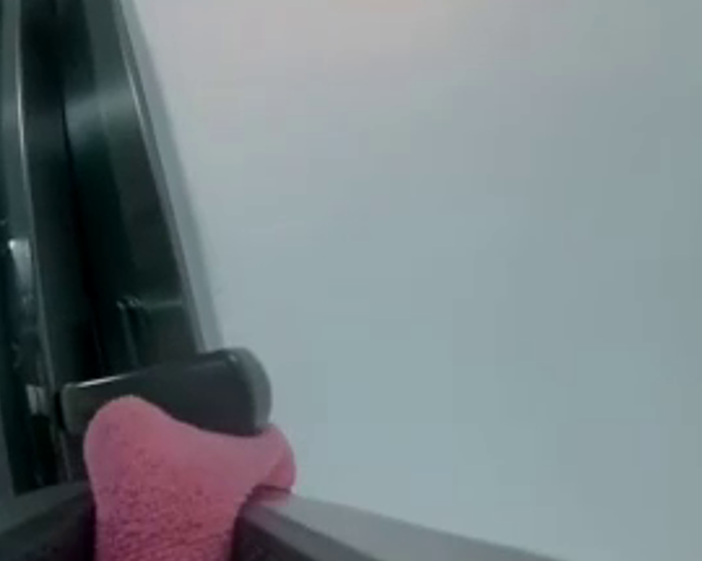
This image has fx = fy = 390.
Operator: Between point (16, 261) and point (357, 149), how far is it in centimeters?
Robot: ~20 centimetres
Operator: Is point (510, 359) less than 32 centimetres from the camera? (Y/N)
Robot: Y
Operator: distance from camera to point (16, 261) in centimeters?
Robot: ~17 centimetres
Operator: Between point (6, 97) and point (55, 362), which is at greater depth?
Robot: point (6, 97)
